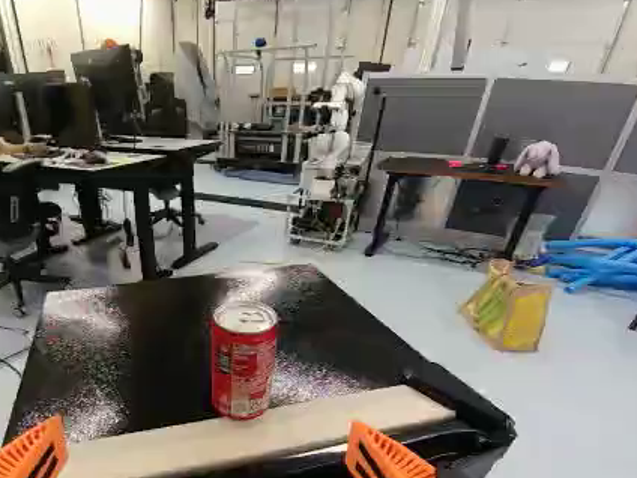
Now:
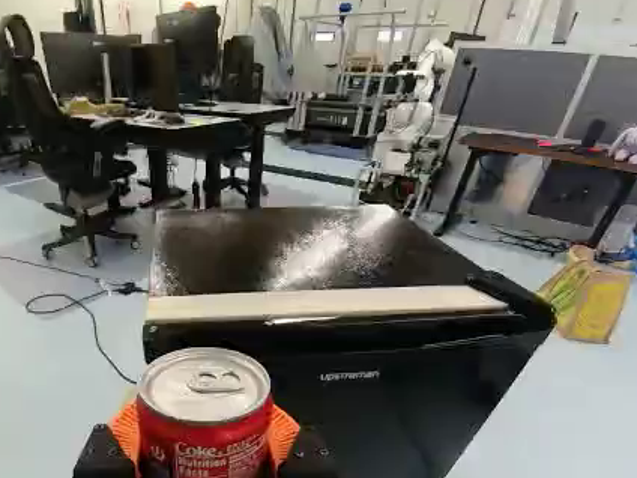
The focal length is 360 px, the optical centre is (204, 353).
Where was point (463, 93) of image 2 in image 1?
[376, 121]
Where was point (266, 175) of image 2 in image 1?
[201, 204]
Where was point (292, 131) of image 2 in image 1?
[223, 159]
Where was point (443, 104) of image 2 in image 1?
[359, 132]
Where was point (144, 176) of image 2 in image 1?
[74, 213]
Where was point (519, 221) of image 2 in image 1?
[439, 236]
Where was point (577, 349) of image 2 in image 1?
[509, 360]
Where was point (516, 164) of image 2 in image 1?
[431, 185]
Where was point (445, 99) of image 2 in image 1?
[360, 127]
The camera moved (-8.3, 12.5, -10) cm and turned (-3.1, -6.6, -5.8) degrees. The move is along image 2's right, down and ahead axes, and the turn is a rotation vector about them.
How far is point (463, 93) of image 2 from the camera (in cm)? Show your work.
Match in image 1: (376, 121)
Lens distortion: small
Corrected for the turn = (376, 121) rotated by (3.1, 6.6, 5.8) degrees = (465, 98)
Parallax in y = 98 - 93 = 5 px, too small to triangulate
Depth ≈ 265.8 cm
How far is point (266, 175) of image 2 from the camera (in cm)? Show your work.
Match in image 1: (201, 204)
Lens distortion: small
Corrected for the turn = (201, 204) rotated by (3.1, 6.6, 5.8) degrees = (260, 182)
Parallax in y = 182 - 175 = 7 px, too small to triangulate
Depth ≈ 414.8 cm
